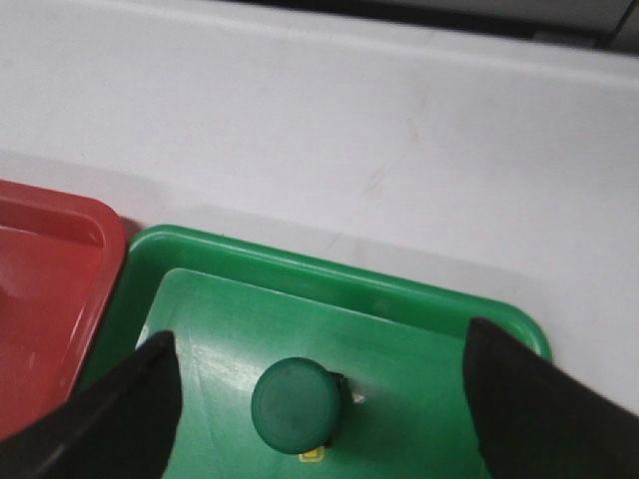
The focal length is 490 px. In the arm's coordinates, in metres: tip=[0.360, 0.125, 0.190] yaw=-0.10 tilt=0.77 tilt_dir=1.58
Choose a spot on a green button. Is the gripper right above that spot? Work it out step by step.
Green button: at (296, 401)
Spot straight below the gripper: (361, 408)
Error right in the image ≈ -0.025 m
Error up in the image ≈ -0.002 m
Image right, in the arm's axes = (cos(yaw), sin(yaw)) = (cos(-0.10), sin(-0.10)) = (0.995, -0.100)
Image up, in the arm's axes = (-sin(yaw), cos(yaw)) = (0.100, 0.995)
Move = error right * image right + error up * image up = -0.025 * (0.995, -0.100) + (-0.002) * (0.100, 0.995) = (-0.025, 0.001) m
Target = tip + move = (0.360, 0.125) + (-0.025, 0.001) = (0.335, 0.126) m
Distance to move = sqrt((-0.025)^2 + 0.001^2) = 0.025 m
Lined up (within 0.02 m)? 0.025 >= 0.02, so no
